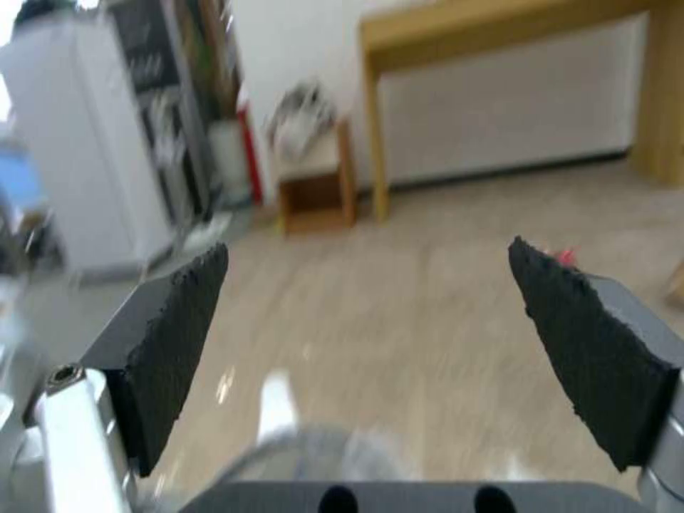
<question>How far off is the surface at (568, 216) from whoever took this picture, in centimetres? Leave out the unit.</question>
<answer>159.7</answer>
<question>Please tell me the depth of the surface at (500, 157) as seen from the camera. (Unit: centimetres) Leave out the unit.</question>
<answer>209.5</answer>
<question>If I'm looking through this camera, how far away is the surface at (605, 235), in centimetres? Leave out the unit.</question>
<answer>140.3</answer>
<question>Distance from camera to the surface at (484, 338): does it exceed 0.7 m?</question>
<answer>yes</answer>
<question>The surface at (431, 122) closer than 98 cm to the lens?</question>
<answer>no</answer>
